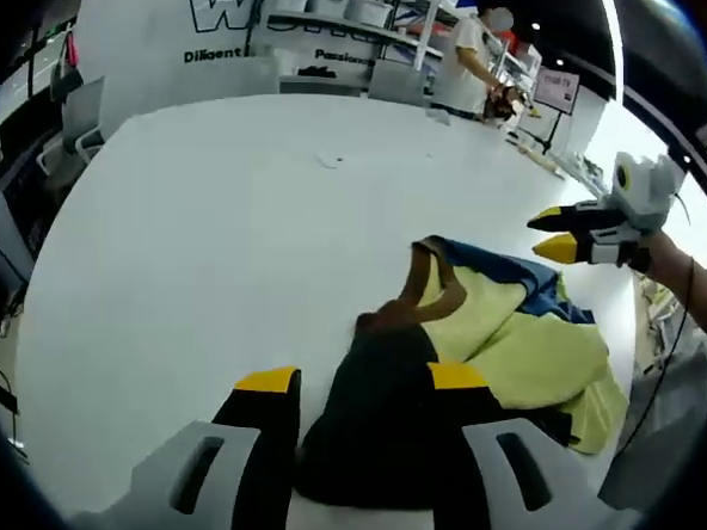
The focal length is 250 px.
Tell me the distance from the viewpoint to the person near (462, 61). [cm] Roughly 96.2cm.
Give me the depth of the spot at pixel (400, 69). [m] Roughly 1.702m.
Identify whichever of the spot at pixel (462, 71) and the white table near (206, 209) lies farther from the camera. The spot at pixel (462, 71).
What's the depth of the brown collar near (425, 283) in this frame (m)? Roughly 0.220m.
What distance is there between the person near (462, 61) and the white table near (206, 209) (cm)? Roughly 149.4cm.
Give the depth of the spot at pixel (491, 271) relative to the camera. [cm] Roughly 23.7cm.
